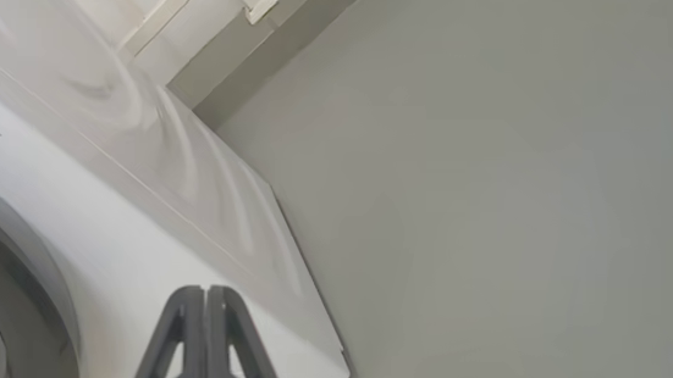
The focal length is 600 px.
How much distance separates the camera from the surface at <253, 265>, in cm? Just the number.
57
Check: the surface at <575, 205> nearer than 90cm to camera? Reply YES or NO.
YES
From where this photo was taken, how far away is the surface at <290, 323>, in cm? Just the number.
56
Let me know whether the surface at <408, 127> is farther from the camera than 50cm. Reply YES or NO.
YES
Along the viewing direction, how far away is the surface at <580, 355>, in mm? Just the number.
522
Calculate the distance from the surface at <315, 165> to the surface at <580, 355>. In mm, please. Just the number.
464
